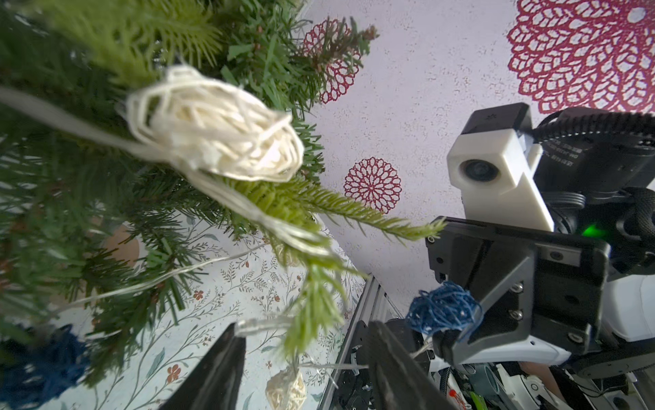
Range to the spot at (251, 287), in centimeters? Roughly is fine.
39 centimeters.
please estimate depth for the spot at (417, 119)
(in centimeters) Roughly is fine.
61 centimeters.
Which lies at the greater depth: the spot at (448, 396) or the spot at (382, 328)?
The spot at (448, 396).
